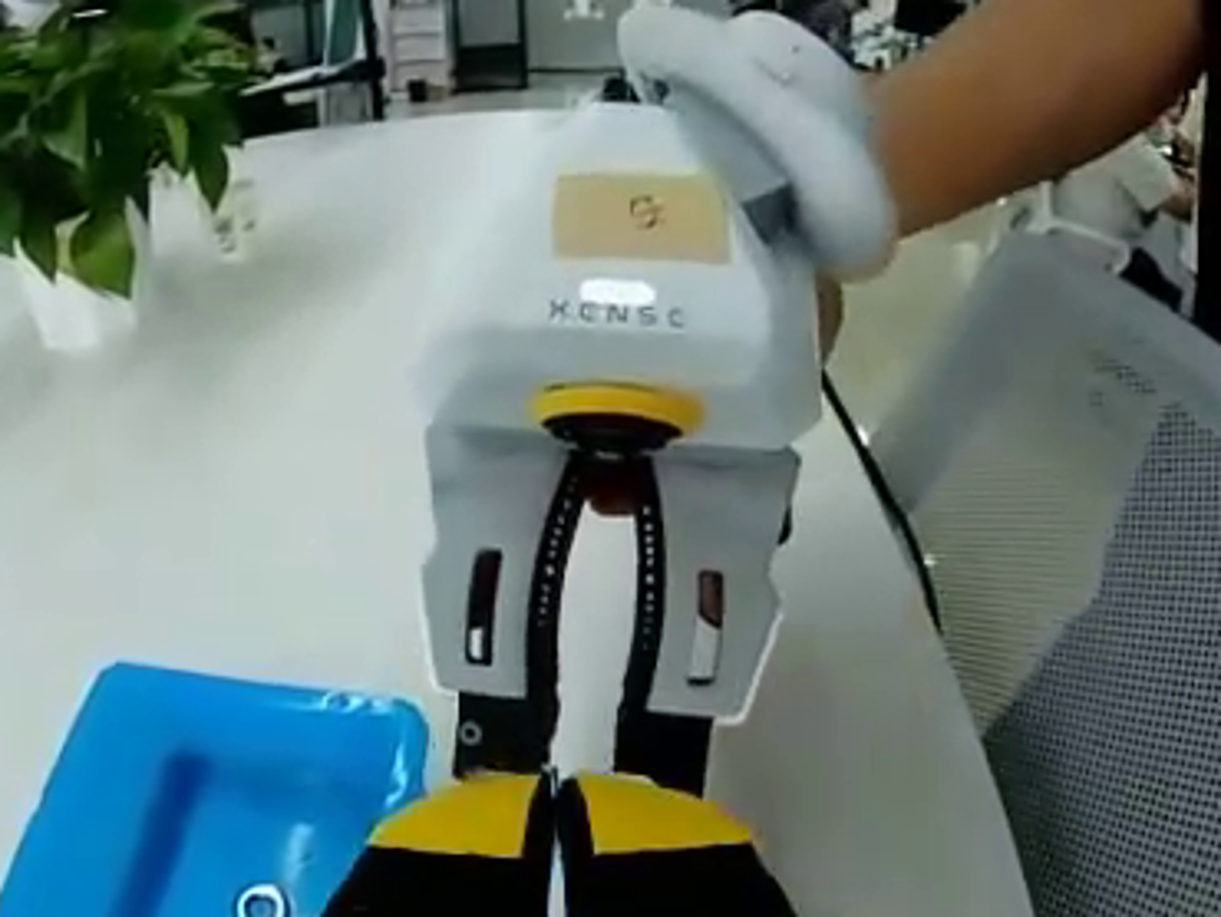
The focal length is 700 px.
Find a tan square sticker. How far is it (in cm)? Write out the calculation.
Pixel: (608, 212)
Edges: (554, 212), (726, 220)
Span in the image = √((726 − 554)² + (220 − 212)²) = 172 px
True span ≈ 2.5 cm
Distance from the camera = focal length × true span / span in the image = 700 × 2.5 / 172 = 10.2 cm
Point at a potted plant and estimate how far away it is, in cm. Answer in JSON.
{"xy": [28, 169], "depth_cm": 38.6}
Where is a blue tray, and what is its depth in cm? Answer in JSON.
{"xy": [196, 790], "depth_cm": 21.6}
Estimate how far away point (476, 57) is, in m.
5.52
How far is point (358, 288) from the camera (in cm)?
60.6
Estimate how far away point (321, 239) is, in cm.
73.7
